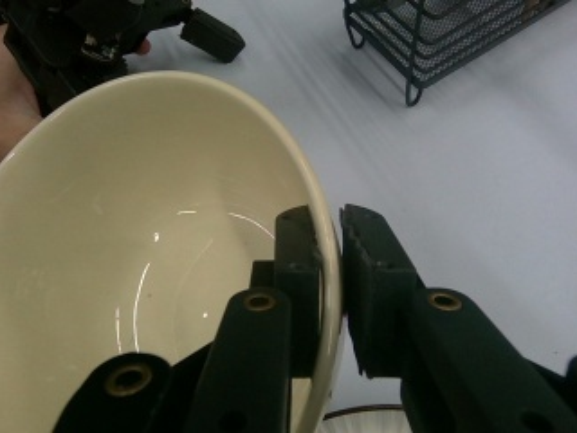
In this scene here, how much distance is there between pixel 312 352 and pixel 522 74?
0.851 feet

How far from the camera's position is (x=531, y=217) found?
0.216m

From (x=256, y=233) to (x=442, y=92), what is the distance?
175mm

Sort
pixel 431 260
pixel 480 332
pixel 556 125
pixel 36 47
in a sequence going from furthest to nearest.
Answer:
pixel 556 125 → pixel 431 260 → pixel 36 47 → pixel 480 332

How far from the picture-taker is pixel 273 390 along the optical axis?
0.052 meters

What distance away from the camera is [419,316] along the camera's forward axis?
0.224 ft

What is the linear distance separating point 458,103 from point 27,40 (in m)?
0.242

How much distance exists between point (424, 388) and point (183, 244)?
12.2 centimetres

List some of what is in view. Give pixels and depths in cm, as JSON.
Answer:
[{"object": "cream bowl", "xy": [118, 262], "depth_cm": 16.2}]

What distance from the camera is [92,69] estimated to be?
7.79 inches

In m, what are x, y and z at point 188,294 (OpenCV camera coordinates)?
(-0.042, 0.033, 0.164)

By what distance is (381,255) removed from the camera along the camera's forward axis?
78 mm

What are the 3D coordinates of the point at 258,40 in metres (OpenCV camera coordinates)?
(-0.022, -0.133, 0.295)

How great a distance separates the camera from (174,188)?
160 millimetres

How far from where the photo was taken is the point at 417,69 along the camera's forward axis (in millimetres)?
218

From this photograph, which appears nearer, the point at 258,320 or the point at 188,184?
the point at 258,320

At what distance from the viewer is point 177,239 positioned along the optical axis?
166 mm
